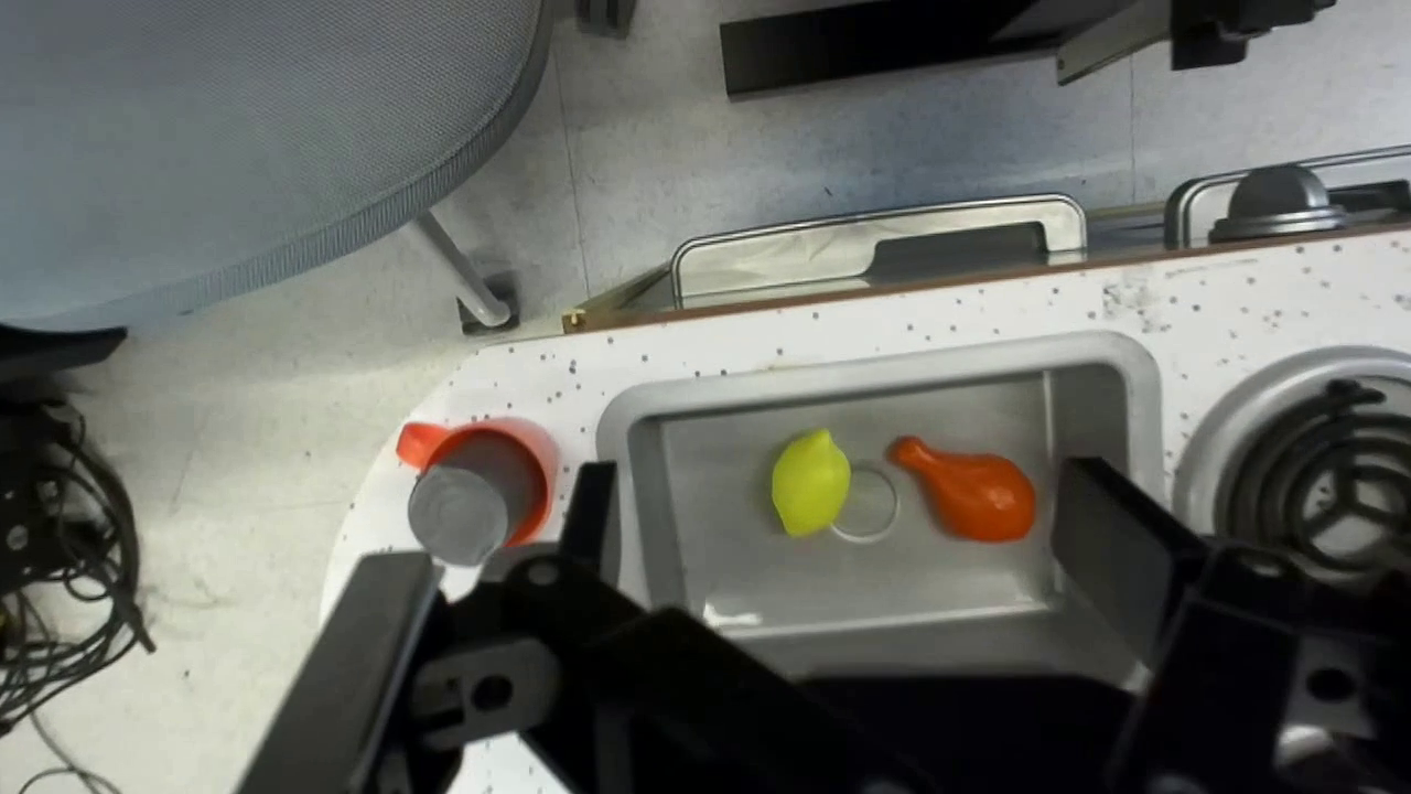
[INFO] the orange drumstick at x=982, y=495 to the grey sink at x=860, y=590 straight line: 8.9 centimeters.
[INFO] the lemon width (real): 4.2 centimeters.
